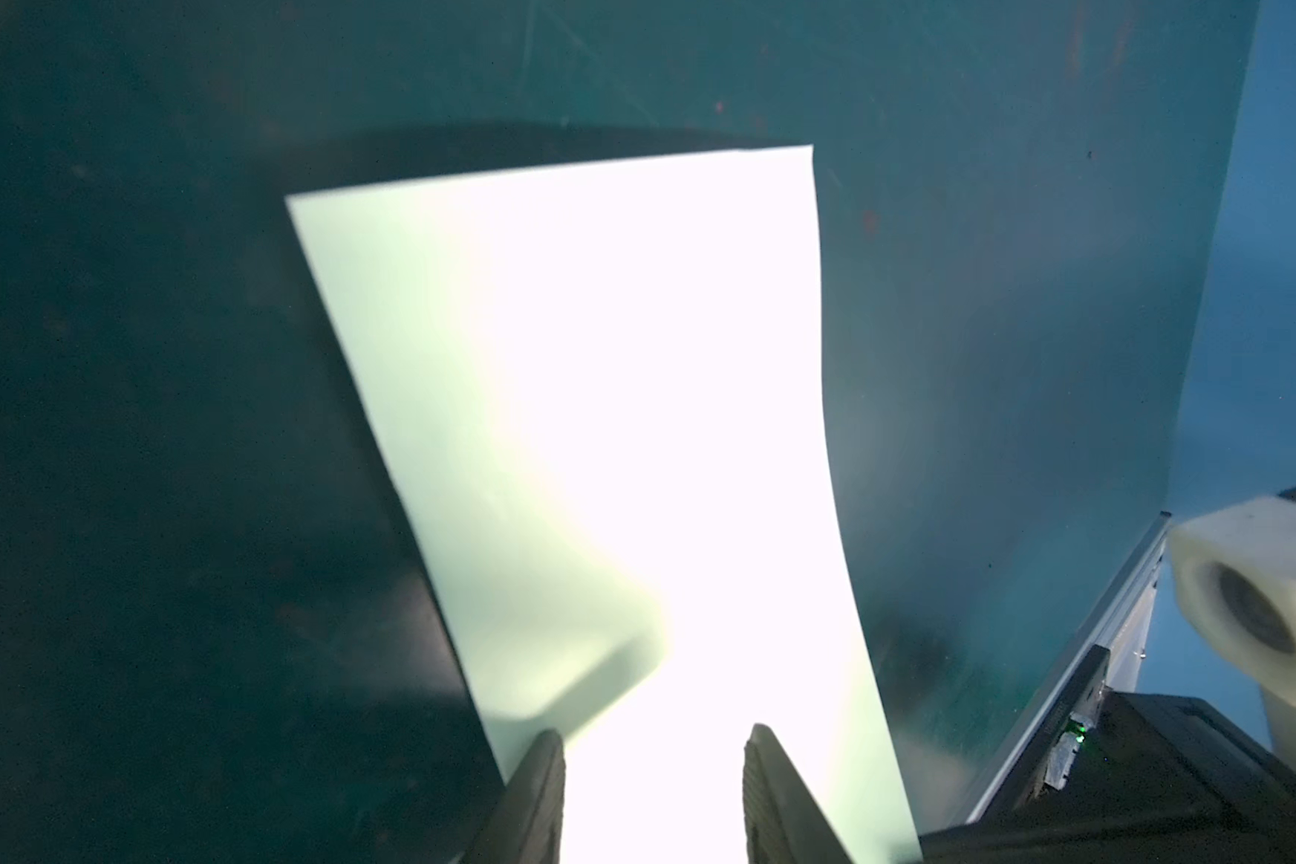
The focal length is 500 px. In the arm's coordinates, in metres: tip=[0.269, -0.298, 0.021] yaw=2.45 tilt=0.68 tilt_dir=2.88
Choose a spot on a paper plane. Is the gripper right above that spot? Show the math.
Paper plane: pixel (604, 397)
Spot straight below the gripper: (619, 701)
Gap right in the image ~ -0.003 m
Gap up in the image ~ 0.059 m
Image right, in the arm's axes = (cos(yaw), sin(yaw)) = (cos(2.45), sin(2.45)) = (-0.770, 0.638)
Image up, in the arm's axes = (-sin(yaw), cos(yaw)) = (-0.638, -0.770)
Move = gap right * image right + gap up * image up = -0.003 * (-0.770, 0.638) + 0.059 * (-0.638, -0.770) = (-0.035, -0.047) m
Goal = tip + move = (0.269, -0.298) + (-0.035, -0.047) = (0.234, -0.345) m
Length of the move = sqrt((-0.035)**2 + (-0.047)**2) = 0.059 m
Lined up (within 0.02 m)? 0.059 >= 0.02, so no
